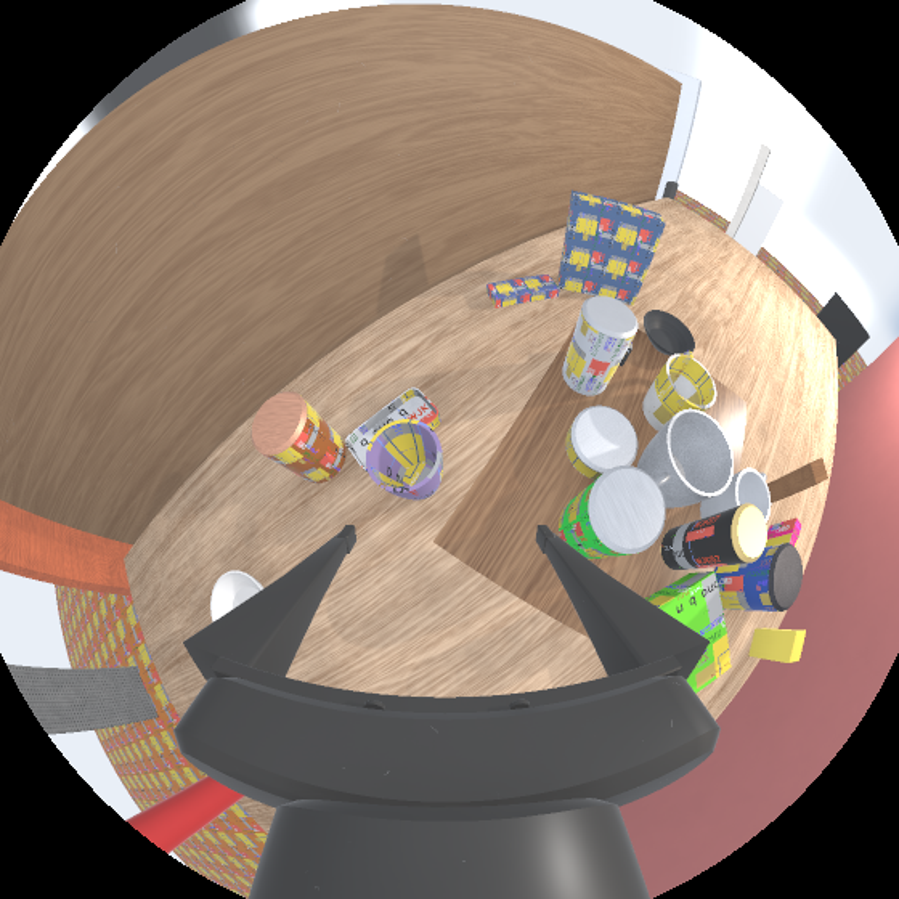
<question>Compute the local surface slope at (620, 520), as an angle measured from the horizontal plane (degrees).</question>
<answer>0°</answer>
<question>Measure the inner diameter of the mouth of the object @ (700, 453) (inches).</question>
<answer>4 inches</answer>
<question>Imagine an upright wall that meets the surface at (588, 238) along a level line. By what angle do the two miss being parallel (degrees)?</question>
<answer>0°</answer>
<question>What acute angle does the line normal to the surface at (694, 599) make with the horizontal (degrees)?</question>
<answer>90°</answer>
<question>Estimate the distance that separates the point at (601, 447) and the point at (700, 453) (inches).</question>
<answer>6 inches</answer>
